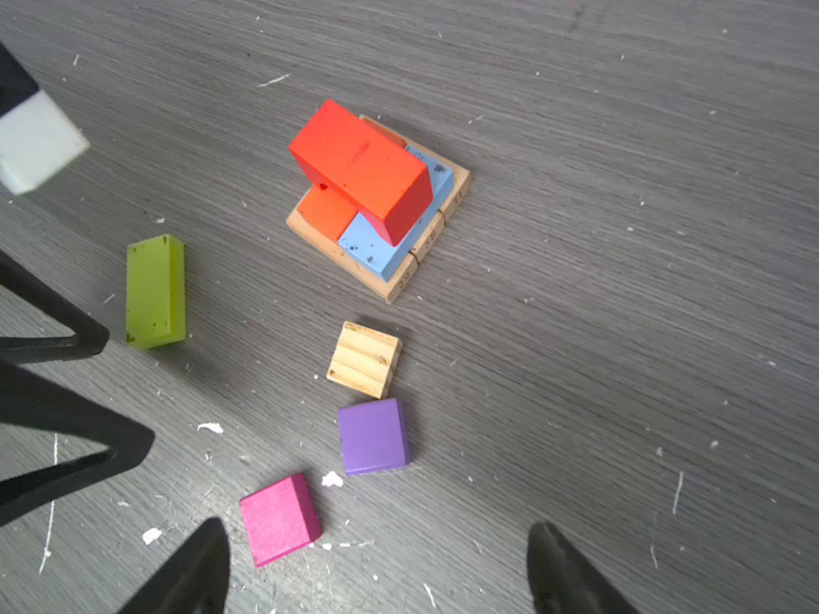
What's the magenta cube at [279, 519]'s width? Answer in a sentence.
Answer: The estimated width of the magenta cube at [279, 519] is 3 cm.
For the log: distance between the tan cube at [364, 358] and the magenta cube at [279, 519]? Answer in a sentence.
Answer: The distance of the tan cube at [364, 358] from the magenta cube at [279, 519] is about 8 cm.
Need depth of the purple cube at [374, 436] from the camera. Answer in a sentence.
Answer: The purple cube at [374, 436] has a depth from the camera of 19 cm.
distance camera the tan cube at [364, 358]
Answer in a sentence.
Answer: The camera sees the tan cube at [364, 358] at a depth of 20 cm.
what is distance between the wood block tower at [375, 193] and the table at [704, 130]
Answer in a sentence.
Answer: The actual distance between the wood block tower at [375, 193] and the table at [704, 130] is close to 17 cm.
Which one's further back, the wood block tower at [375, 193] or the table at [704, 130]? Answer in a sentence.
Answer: Between the wood block tower at [375, 193] and the table at [704, 130], the one lying at greater depth is the table.
